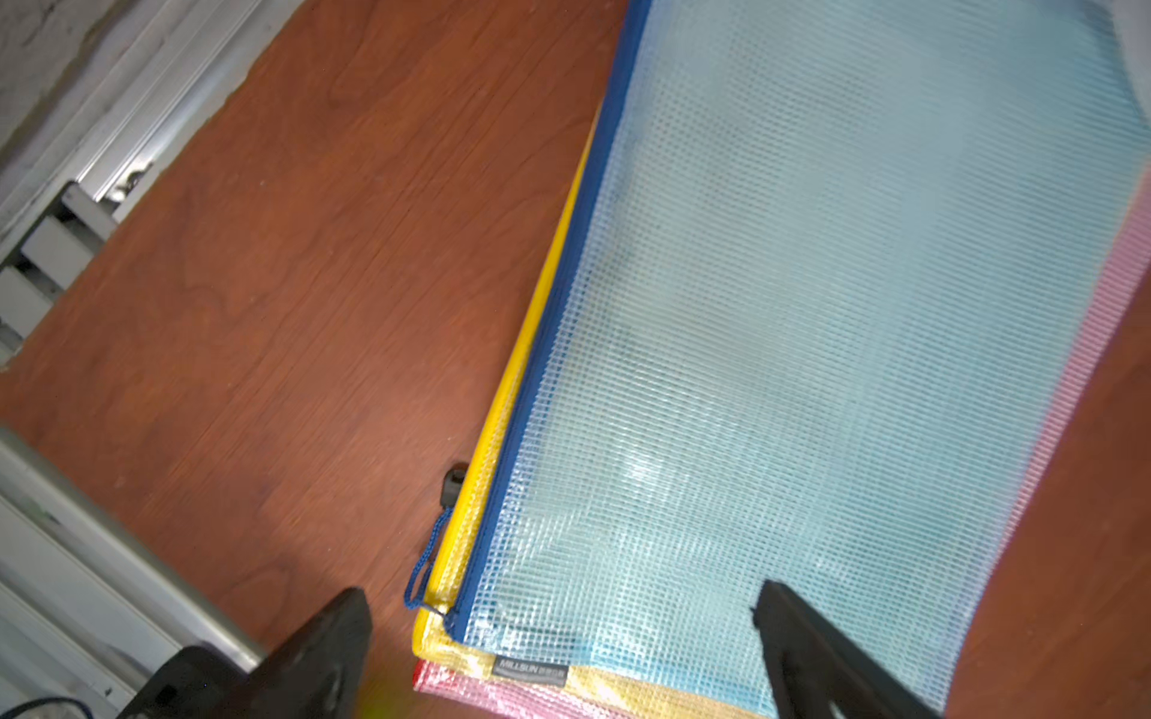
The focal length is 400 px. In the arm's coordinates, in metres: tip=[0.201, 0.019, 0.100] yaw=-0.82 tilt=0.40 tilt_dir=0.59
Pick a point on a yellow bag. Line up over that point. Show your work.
Yellow bag: at (436, 639)
Where the gripper would land: (556, 472)
Offset right in the picture ≈ -0.052 m
Offset up in the picture ≈ -0.065 m
Picture right, in the arm's axes = (cos(yaw), sin(yaw)) = (cos(-0.82), sin(-0.82)) = (0.682, -0.731)
Picture up, in the arm's axes = (-sin(yaw), cos(yaw)) = (0.731, 0.682)
Move = offset right × picture right + offset up × picture up = -0.052 × (0.682, -0.731) + (-0.065) × (0.731, 0.682) = (-0.083, -0.006) m
New position = tip + move = (0.201, 0.019) + (-0.083, -0.006) = (0.118, 0.013) m
Length of the move = √((-0.083)² + (-0.006)²) = 0.083 m
Lined up before moving (within 0.02 m)? 0.083 ≥ 0.02, so no
